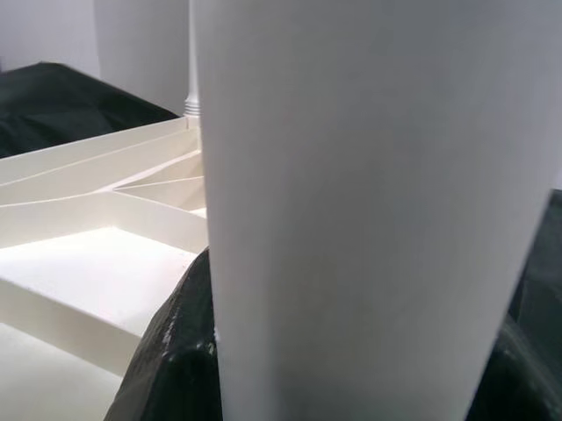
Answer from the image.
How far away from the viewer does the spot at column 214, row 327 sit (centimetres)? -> 6.0 centimetres.
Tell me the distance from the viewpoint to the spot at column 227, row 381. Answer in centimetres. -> 6.2 centimetres.
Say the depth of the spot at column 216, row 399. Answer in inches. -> 2.4 inches.
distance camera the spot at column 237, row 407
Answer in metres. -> 0.062 metres.
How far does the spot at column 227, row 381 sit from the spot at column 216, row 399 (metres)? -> 0.003 metres.
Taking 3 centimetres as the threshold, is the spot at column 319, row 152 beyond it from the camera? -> Yes.
